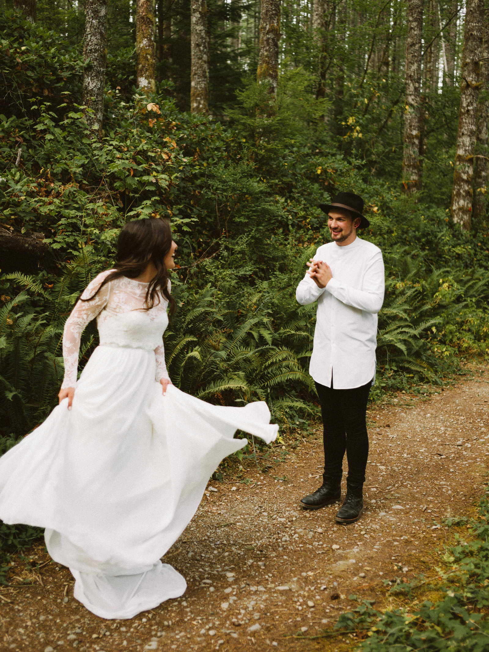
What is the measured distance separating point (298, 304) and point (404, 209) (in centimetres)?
718

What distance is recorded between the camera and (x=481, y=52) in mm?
17938

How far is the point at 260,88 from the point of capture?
11125 mm

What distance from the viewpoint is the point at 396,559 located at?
3787mm

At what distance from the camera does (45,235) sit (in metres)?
6.74

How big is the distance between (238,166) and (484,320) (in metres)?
6.23

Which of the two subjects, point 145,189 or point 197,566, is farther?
point 145,189

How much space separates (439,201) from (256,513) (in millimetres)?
16088

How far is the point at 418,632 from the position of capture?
266 cm

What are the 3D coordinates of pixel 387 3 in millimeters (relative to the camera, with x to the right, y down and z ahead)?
(5089, -11446, 17422)

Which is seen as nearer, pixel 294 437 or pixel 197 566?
pixel 197 566

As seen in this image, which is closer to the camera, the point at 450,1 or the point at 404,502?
the point at 404,502

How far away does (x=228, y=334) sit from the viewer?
7047 millimetres

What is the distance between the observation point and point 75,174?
25.0ft

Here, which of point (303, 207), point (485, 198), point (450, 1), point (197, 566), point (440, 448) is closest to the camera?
point (197, 566)

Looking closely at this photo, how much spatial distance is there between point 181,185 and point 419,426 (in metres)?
5.72

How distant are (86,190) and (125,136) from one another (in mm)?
1513

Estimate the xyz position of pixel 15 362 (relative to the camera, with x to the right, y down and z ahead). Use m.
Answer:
(-2.26, 0.36, 4.85)

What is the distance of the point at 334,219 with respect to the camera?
14.6 ft

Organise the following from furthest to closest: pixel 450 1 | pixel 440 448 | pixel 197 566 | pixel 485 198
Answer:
pixel 450 1 > pixel 485 198 > pixel 440 448 > pixel 197 566

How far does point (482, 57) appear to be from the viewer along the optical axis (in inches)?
706

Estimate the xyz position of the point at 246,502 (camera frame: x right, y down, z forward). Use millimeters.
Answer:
(17, 1760, 4887)

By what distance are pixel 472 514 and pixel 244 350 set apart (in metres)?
3.29
